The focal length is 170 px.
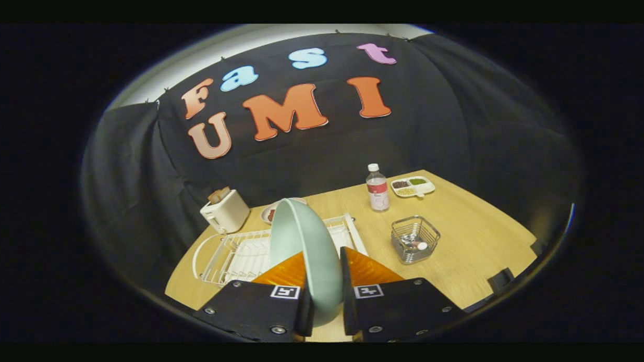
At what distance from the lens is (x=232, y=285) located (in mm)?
67

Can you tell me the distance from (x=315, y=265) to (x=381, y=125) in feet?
2.363

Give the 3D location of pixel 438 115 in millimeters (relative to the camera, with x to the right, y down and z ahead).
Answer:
(554, -372, 622)

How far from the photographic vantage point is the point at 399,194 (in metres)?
0.558

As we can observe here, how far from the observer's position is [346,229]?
0.456 m

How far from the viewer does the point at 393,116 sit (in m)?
0.654

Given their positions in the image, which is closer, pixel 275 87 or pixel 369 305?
pixel 369 305

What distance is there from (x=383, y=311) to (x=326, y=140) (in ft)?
2.324

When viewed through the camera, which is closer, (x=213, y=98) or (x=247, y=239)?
(x=247, y=239)

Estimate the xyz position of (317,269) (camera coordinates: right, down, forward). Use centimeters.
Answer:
(-0.3, 6.0, 8.9)

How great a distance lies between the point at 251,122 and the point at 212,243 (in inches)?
24.15

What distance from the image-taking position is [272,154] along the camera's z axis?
737 mm

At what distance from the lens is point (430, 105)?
0.609m

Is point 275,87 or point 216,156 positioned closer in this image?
point 275,87

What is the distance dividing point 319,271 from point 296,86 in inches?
29.56

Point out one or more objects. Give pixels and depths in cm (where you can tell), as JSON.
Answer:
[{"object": "small dish", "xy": [267, 211], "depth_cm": 66.5}, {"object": "plate", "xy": [304, 245]}, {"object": "dish rack", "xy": [234, 253], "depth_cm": 44.6}, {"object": "wire basket", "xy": [415, 238]}]

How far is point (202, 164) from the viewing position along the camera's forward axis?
0.759 metres

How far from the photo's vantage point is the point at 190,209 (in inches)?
31.43
